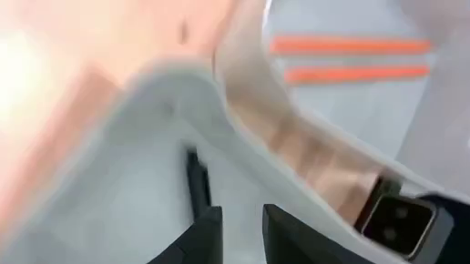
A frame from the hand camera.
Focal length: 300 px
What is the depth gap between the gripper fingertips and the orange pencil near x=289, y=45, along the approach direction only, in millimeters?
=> 126 mm
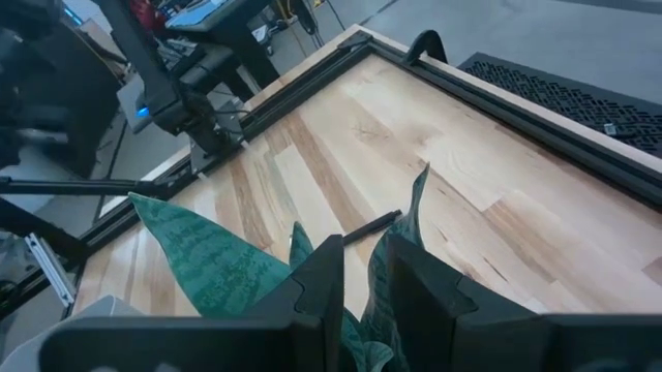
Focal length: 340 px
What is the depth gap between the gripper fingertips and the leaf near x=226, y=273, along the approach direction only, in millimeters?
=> 39 mm
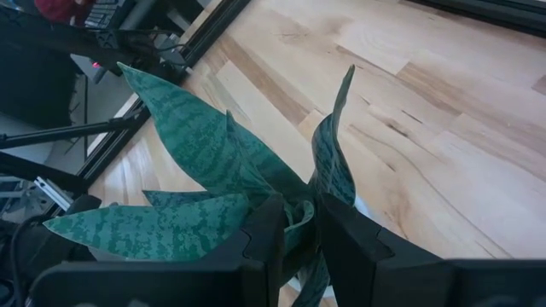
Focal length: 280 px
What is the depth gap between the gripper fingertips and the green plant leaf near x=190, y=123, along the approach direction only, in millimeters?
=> 66 mm
